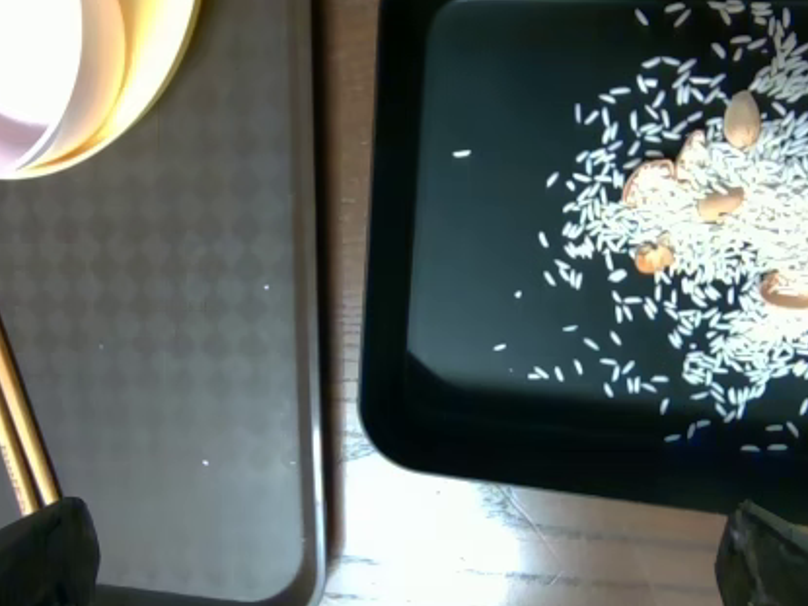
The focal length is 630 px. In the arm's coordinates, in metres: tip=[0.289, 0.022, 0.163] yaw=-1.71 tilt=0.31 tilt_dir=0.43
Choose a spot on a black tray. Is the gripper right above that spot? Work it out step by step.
Black tray: pixel (503, 49)
Going straight down, the gripper lands at: (472, 342)
Offset right in the image ≈ 0.009 m
Offset up in the image ≈ 0.113 m
Image right, in the arm's axes = (cos(yaw), sin(yaw)) = (cos(-1.71), sin(-1.71)) = (-0.139, -0.990)
Image up, in the arm's axes = (-sin(yaw), cos(yaw)) = (0.990, -0.139)
Move = offset right × image right + offset up × image up = 0.009 × (-0.139, -0.990) + 0.113 × (0.990, -0.139) = (0.111, -0.025) m
New position = tip + move = (0.289, 0.022) + (0.111, -0.025) = (0.400, -0.003) m
Distance to move = √(0.111² + (-0.025)²) = 0.114 m
Lined up (within 0.02 m)? 0.114 ≥ 0.02, so no
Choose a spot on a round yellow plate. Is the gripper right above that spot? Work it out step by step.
Round yellow plate: pixel (152, 18)
Going straight down, the gripper lands at: (472, 342)
Offset right in the image ≈ -0.123 m
Offset up in the image ≈ 0.127 m
Image right, in the arm's axes = (cos(yaw), sin(yaw)) = (cos(-1.71), sin(-1.71)) = (-0.139, -0.990)
Image up, in the arm's axes = (-sin(yaw), cos(yaw)) = (0.990, -0.139)
Move = offset right × image right + offset up × image up = -0.123 × (-0.139, -0.990) + 0.127 × (0.990, -0.139) = (0.143, 0.104) m
New position = tip + move = (0.289, 0.022) + (0.143, 0.104) = (0.432, 0.126) m
Distance to move = √(0.143² + 0.104²) = 0.177 m
Lined up (within 0.02 m)? 0.177 ≥ 0.02, so no
